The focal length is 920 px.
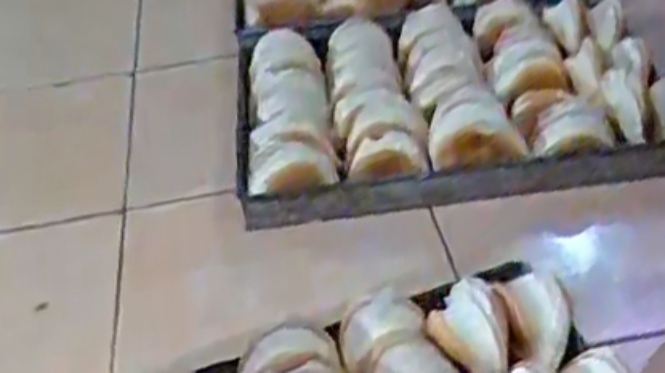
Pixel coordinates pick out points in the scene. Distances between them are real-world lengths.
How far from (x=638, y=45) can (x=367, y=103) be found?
1.294ft

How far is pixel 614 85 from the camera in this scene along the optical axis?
4.014ft

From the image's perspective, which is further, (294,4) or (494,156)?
(294,4)

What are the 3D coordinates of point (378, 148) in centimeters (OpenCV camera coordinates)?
(5.9, -4.9, 117.3)

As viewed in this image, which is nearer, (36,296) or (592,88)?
(592,88)

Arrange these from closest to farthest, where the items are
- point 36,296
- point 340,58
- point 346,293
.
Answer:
point 346,293 → point 340,58 → point 36,296

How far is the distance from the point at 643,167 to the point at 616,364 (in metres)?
0.403

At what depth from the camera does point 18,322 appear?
1.540m

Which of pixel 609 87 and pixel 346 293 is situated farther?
pixel 609 87

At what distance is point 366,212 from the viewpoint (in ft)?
3.772

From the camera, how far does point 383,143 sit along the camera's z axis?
117.6 centimetres

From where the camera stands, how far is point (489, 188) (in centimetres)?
115.6

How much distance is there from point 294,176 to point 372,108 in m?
0.152

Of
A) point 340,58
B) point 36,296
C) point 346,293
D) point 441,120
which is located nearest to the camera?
point 346,293

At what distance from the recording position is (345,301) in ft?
3.548

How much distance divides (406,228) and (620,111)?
327mm

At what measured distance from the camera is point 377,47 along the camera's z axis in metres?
1.363

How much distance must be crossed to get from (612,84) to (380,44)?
34.1 cm

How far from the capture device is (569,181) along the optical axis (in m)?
1.161

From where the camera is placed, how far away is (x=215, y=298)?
1200 millimetres

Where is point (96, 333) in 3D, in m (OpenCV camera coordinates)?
(-0.418, 0.262, 1.657)

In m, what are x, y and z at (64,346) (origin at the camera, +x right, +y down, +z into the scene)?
(-0.469, 0.281, 1.636)

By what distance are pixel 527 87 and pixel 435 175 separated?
0.729 ft
